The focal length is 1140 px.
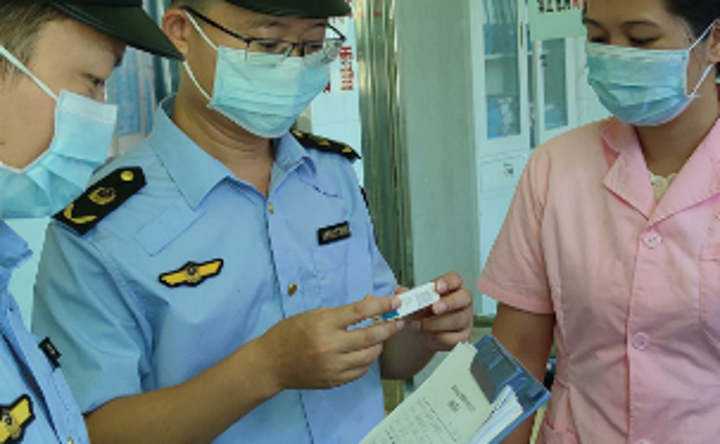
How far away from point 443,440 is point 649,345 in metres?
0.48

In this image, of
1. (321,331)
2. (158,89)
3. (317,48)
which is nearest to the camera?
(321,331)

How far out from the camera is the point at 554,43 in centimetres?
542

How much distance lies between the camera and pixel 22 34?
92 centimetres

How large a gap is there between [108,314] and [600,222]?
2.20 feet

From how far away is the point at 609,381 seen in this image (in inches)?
60.6

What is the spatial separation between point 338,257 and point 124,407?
1.40 ft

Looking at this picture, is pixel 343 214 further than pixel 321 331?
Yes

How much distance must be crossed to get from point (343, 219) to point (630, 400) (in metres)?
0.51

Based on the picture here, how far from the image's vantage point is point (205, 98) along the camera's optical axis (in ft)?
5.17

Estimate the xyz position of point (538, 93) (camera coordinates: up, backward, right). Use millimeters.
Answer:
(549, -4822, 764)

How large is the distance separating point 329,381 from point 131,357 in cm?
26

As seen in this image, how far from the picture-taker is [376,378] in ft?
5.60

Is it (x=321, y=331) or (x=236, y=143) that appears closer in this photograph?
(x=321, y=331)

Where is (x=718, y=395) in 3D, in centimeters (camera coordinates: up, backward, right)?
(-23, -147, 47)

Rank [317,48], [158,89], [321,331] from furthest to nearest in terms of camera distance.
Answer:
1. [158,89]
2. [317,48]
3. [321,331]

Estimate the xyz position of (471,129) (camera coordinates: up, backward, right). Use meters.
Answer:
(0.40, -4.92, 0.49)

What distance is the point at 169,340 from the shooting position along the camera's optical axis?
148 centimetres

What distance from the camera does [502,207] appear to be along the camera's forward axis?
198 inches

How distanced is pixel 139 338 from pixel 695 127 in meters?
0.82

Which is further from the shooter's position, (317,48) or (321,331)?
(317,48)

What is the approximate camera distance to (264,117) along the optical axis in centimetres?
156

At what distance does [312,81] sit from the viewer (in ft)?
5.22
